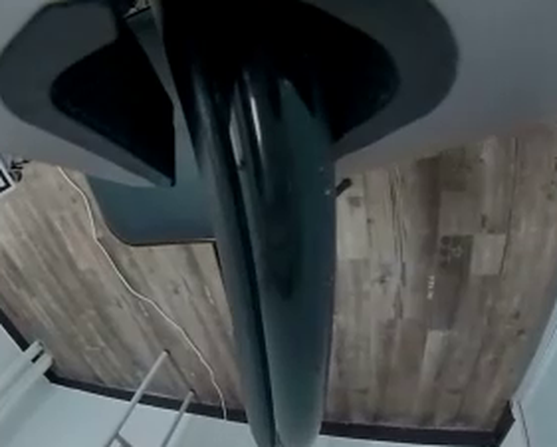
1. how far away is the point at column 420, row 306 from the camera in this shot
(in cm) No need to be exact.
95 cm
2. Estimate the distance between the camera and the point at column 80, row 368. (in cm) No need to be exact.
178 cm
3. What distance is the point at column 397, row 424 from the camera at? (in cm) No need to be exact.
119 cm
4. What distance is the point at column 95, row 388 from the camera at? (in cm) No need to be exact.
177 cm
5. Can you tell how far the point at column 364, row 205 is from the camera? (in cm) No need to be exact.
89 cm
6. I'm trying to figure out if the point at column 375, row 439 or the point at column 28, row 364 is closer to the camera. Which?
The point at column 375, row 439
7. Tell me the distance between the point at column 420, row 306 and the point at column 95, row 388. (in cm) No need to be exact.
226 cm
